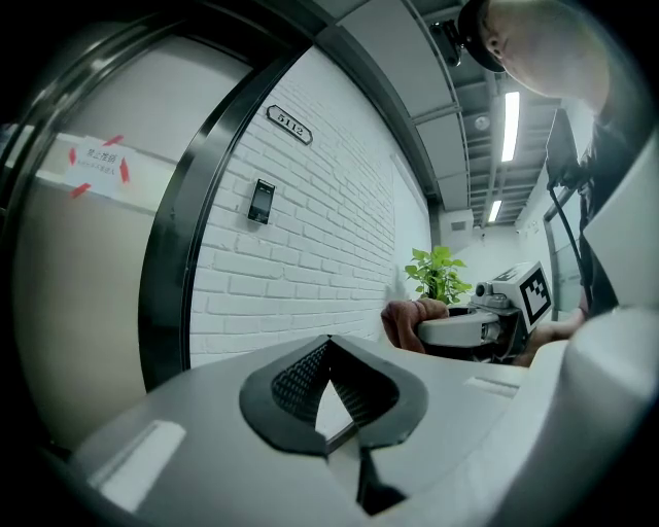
Say the depth of the keypad located at [259, 201]. (in cm) 48.3 cm
Depth comparison between the surface at [464, 248] and the surface at [399, 189]: which is farther? The surface at [464, 248]
Who's closer to the camera, the surface at [254, 292] or the surface at [394, 178]? The surface at [254, 292]
